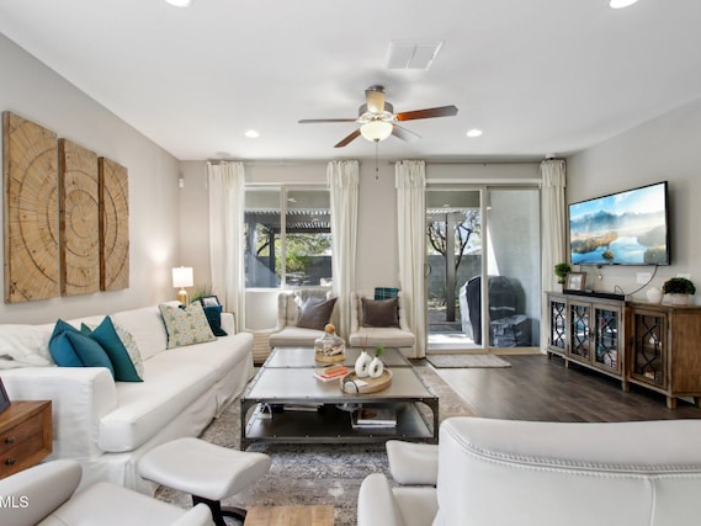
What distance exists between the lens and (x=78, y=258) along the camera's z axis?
2.77 meters

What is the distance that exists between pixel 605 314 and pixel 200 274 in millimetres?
4709

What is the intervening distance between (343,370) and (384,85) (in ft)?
7.08

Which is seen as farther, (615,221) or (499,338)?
(499,338)

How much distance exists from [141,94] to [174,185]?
1916 mm

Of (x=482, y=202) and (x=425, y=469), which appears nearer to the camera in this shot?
(x=425, y=469)

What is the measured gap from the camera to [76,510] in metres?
1.15

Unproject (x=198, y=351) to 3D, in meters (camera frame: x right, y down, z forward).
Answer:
(-1.29, 0.75, 3.15)

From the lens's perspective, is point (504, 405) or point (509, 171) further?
point (509, 171)

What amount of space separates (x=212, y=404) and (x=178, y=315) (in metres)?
0.98

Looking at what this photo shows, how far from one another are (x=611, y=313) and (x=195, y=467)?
13.2ft

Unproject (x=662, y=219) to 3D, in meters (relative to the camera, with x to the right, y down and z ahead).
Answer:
(2.82, -0.39, 3.56)

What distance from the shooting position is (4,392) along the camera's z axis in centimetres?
163

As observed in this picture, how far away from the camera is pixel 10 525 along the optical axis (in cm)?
98

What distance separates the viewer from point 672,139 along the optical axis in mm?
3588

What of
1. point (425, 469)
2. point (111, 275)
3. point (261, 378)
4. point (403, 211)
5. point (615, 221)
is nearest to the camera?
point (425, 469)

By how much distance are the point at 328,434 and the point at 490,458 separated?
199 centimetres

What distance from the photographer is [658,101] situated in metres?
3.39

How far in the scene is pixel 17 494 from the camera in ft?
3.38

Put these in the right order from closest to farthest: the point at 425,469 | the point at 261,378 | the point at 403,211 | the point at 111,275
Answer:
the point at 425,469 → the point at 261,378 → the point at 111,275 → the point at 403,211

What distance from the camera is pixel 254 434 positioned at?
90.9 inches

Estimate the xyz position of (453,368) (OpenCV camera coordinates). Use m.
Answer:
(1.18, 1.22, 4.40)

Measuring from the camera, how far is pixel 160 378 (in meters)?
2.42
